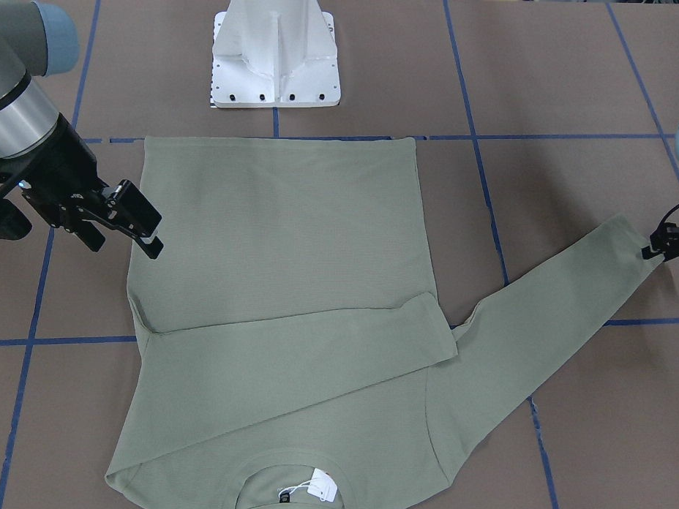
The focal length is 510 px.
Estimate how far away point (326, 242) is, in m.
0.91
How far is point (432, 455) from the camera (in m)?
0.76
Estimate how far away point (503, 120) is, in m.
1.05
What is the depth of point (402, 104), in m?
1.05
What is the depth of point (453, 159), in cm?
100.6
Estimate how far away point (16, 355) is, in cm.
80.6
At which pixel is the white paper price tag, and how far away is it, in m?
(322, 485), 0.738 m
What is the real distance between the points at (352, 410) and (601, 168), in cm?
70.4
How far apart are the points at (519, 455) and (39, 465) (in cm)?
71.3
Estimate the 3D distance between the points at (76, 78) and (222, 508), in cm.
87.4
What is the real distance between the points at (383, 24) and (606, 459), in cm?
96.5
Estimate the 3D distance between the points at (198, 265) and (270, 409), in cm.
27.8
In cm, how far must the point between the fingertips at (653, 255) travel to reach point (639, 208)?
10.6
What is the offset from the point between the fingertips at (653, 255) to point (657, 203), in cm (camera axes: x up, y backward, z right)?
10.2, -5.5, 4.5
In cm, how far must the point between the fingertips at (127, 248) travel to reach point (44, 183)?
14.3
